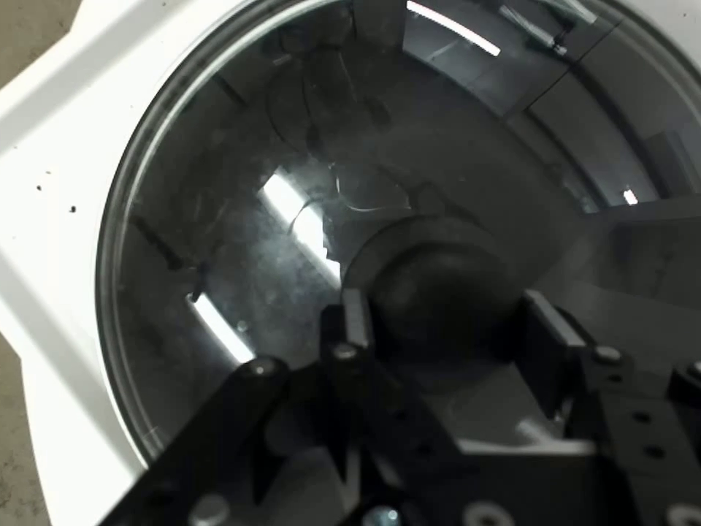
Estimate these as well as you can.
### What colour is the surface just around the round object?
The surface right around it is white.

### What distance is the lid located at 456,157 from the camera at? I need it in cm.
20.5

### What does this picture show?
A close-up from above of a large round, shiny, dark glassy object, with black gripper parts in front of it.

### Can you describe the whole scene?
A big round glassy object that looks like a lid fills most of the view, with bright streaks of light reflected in it. Black mechanical parts with bolts reach in from the bottom. Around the object is a white surface, with patches of brownish-grey at the left edge.

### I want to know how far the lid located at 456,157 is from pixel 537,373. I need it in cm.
9.0

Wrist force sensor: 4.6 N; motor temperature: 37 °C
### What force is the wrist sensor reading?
4.6 N

